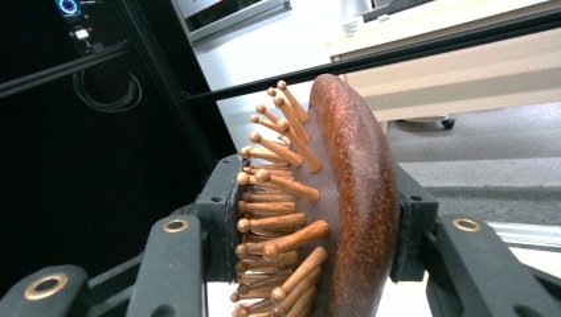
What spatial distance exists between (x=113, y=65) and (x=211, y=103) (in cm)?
45.5

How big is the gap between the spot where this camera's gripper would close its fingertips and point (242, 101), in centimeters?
154.8

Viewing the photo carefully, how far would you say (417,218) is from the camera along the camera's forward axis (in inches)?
3.19

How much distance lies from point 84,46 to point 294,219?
56.12 inches

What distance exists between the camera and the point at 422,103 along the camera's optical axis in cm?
122.2

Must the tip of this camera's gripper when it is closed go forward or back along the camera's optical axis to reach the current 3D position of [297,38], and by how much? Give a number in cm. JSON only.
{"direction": "forward", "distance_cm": 113.0}

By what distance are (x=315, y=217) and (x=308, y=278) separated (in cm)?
1.7

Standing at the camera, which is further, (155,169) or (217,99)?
(155,169)

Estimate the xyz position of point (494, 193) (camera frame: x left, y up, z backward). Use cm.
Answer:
(-86.7, -14.3, -115.3)

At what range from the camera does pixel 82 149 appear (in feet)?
3.911

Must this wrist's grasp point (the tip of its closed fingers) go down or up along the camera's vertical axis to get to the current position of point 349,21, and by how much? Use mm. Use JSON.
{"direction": "up", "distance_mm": 556}

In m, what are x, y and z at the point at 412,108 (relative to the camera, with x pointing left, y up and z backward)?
(-0.579, 0.216, -1.253)

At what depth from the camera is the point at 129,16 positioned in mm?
1203

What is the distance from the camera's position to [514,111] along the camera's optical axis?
1.567 metres

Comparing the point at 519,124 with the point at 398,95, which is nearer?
the point at 398,95

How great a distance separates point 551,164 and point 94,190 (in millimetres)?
1918

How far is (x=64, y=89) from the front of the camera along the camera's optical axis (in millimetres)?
1142

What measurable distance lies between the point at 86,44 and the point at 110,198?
0.656 metres

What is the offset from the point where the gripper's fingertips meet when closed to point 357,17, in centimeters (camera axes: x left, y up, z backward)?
(-30.5, 57.0, -103.4)

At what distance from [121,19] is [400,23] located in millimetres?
1145

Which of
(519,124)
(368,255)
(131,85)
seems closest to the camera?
(368,255)

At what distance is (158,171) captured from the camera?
1.430 metres

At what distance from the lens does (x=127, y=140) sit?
4.356 feet

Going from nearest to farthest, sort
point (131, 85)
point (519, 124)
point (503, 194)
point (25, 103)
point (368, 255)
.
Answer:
point (368, 255) → point (25, 103) → point (503, 194) → point (131, 85) → point (519, 124)

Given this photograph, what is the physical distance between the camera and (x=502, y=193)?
44.87 inches

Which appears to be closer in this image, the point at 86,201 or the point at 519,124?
the point at 86,201

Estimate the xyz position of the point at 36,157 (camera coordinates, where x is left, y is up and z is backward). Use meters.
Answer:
(0.915, 0.001, -1.072)
